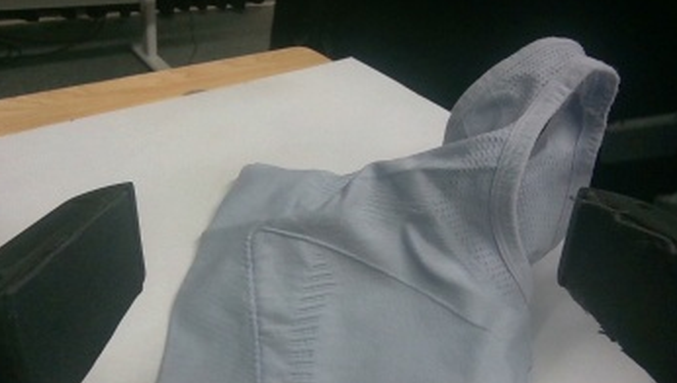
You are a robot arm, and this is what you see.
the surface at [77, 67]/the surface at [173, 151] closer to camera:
the surface at [173, 151]
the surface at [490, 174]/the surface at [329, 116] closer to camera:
the surface at [490, 174]
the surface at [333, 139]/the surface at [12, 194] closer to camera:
the surface at [12, 194]
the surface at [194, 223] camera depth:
314mm
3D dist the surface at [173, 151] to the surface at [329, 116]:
187mm
